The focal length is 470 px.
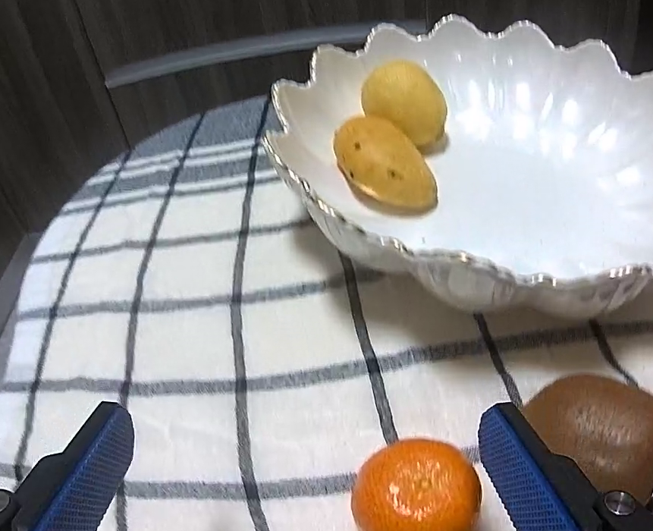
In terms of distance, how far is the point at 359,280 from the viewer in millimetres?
251

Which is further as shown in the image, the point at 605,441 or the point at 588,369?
the point at 588,369

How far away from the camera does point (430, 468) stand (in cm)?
14.0

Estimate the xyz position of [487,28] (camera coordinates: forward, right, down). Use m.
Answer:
(0.704, 0.283, -0.413)

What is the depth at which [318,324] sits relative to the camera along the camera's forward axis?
233 millimetres

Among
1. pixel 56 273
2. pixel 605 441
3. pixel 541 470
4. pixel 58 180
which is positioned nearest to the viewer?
pixel 541 470

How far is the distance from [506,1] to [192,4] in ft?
1.737

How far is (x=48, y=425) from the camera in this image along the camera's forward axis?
0.199 m

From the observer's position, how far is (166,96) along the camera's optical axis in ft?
2.568

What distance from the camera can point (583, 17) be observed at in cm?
66.7

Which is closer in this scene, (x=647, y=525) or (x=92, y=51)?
(x=647, y=525)

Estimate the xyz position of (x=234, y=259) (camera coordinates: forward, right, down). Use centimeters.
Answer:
(27.2, -5.4, -0.4)

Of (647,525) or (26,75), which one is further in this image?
(26,75)

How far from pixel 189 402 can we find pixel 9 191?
3.274 feet

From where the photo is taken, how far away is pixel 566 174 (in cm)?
29.0

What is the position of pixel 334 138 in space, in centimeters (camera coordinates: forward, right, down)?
(28.5, 0.6, -8.0)

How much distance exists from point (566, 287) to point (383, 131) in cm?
15.4

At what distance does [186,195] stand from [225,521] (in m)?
0.232

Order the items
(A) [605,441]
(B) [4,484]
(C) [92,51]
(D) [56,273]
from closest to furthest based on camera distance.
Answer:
(A) [605,441] < (B) [4,484] < (D) [56,273] < (C) [92,51]

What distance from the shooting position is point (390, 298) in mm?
239

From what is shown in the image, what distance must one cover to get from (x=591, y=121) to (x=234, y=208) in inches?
10.71

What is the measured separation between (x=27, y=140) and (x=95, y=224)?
71.8 centimetres

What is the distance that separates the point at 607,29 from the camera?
2.222 ft
